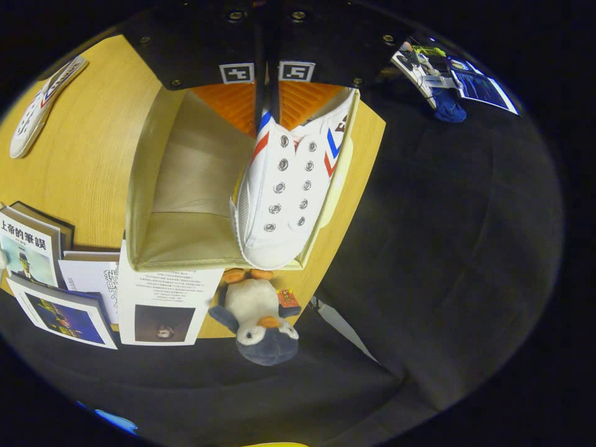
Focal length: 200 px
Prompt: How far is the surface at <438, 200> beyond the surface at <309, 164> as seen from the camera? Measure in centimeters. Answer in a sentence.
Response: In this image, the surface at <438, 200> is behind the surface at <309, 164> by roughly 55.2 centimetres.

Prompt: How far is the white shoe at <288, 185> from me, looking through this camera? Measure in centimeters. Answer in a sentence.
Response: Judging by eye, the white shoe at <288, 185> is 13.9 centimetres from the camera.

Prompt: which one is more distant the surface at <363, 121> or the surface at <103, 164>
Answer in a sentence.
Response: From the camera's viewpoint, the farther of the surface at <363, 121> and the surface at <103, 164> is the surface at <363, 121>.

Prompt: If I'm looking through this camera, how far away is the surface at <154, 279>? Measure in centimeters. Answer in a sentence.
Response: In camera coordinates, the surface at <154, 279> has a depth of 23.5 centimetres.

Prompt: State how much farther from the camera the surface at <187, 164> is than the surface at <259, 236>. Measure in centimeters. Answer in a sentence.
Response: The surface at <187, 164> is farther from the camera than the surface at <259, 236> by 12.7 centimetres.

